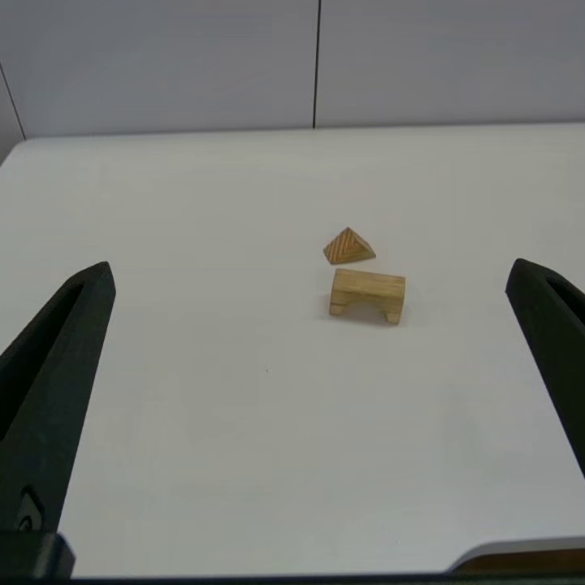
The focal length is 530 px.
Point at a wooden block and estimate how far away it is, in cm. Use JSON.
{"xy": [360, 287], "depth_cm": 43.2}
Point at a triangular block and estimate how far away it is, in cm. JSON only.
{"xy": [346, 249], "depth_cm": 50.0}
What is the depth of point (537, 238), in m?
0.535
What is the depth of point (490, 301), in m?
0.466
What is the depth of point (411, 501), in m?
0.330
